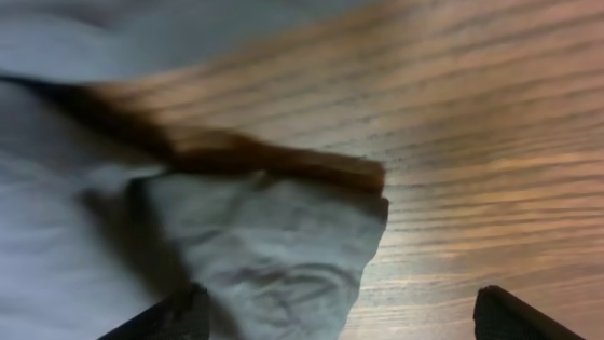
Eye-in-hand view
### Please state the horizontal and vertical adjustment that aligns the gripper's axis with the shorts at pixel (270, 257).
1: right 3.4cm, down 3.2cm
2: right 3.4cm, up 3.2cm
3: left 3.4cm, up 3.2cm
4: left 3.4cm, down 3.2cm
4

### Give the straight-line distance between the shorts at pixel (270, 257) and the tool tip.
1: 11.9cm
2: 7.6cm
2

